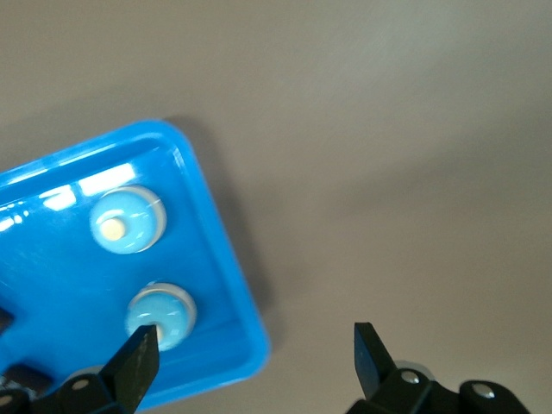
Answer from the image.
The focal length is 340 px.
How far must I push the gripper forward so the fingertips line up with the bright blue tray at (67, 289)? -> Close to 6.9 in.
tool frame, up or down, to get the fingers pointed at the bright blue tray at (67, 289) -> You'd move down.
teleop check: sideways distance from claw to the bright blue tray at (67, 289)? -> It comes to 8.0 in left.
